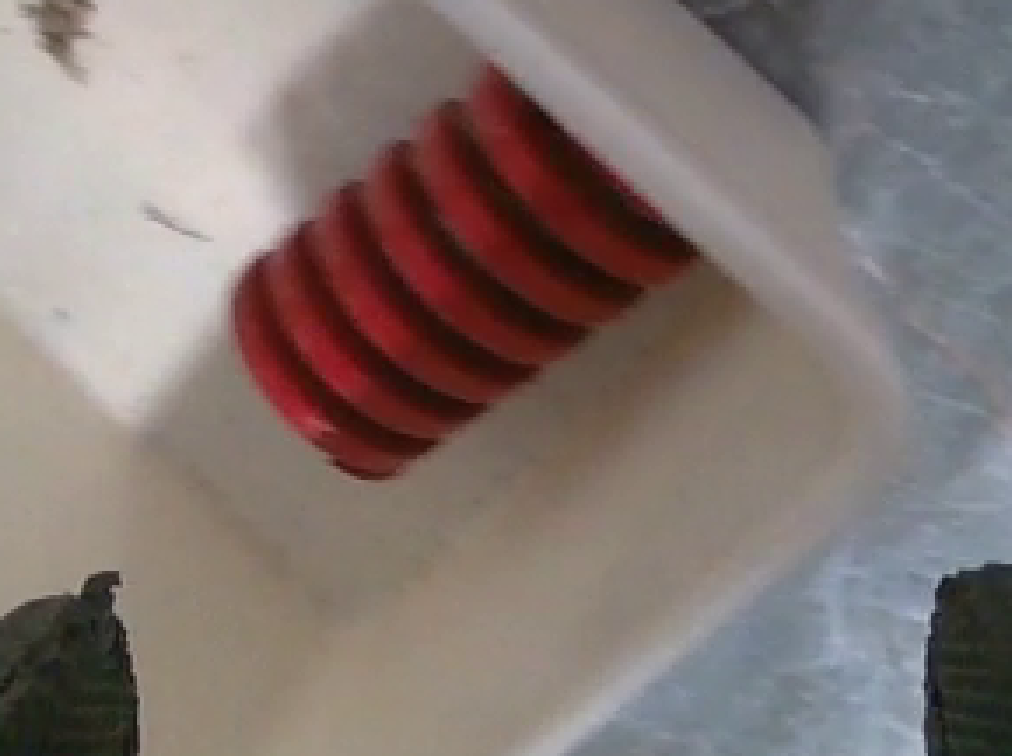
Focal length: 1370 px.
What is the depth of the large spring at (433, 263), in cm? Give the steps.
True size: about 2.6 cm
Edges: (366, 178), (524, 379)
Size in the image = sqrt((524 - 366)^2 + (379 - 178)^2) = 256 px
Depth = focal length * true size / size in the image = 1370 * 2.6 / 256 = 13.9 cm
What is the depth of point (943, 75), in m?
0.145
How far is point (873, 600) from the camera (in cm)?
16.3
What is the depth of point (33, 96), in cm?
17.4
